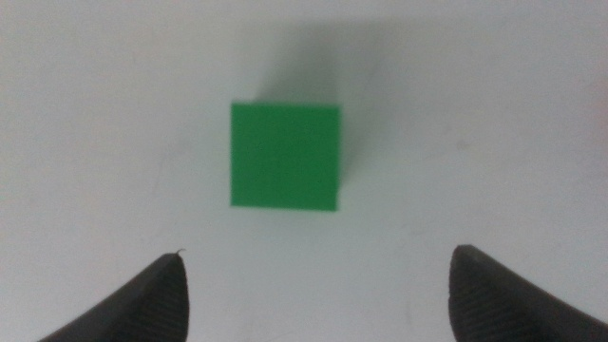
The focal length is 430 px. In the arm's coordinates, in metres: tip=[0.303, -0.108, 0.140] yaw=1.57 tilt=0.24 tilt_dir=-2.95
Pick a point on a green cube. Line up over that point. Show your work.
Green cube: pixel (286, 134)
Spot straight below the gripper: (324, 212)
Offset right in the picture ~ -0.015 m
Offset up in the picture ~ 0.035 m
Picture right, in the arm's axes = (cos(yaw), sin(yaw)) = (cos(1.57), sin(1.57)) = (0.001, 1.000)
Picture up, in the arm's axes = (-sin(yaw), cos(yaw)) = (-1.000, 0.001)
Move = offset right * picture right + offset up * picture up = -0.015 * (0.001, 1.000) + 0.035 * (-1.000, 0.001) = (-0.035, -0.015) m
Target = tip + move = (0.303, -0.108) + (-0.035, -0.015) = (0.268, -0.123) m
Length of the move = sqrt((-0.035)**2 + (-0.015)**2) = 0.038 m
Already lined up (within 0.02 m)? 0.038 >= 0.02, so no
